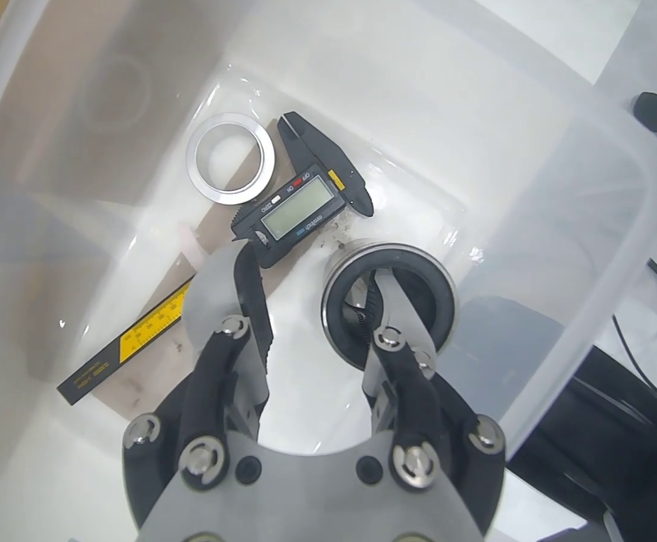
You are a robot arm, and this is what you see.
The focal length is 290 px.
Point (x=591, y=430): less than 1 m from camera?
yes
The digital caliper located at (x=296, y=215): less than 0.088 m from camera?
no
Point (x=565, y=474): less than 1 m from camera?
yes
